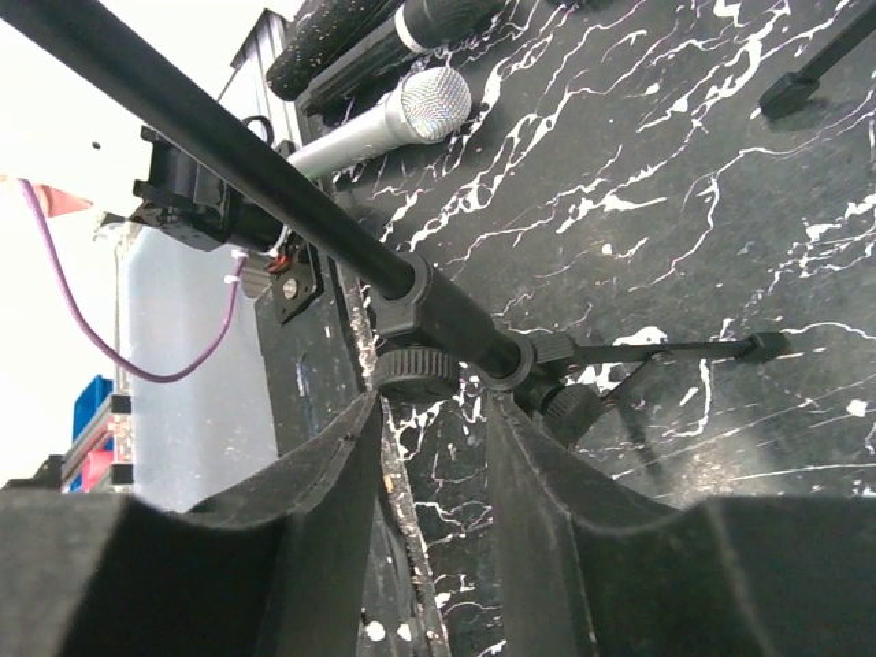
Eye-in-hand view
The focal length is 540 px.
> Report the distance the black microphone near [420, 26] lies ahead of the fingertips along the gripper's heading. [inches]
13.4
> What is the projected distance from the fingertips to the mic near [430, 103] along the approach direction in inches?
10.7
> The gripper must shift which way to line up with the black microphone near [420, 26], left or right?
left
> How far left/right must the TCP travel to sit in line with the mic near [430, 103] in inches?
left by 0.2
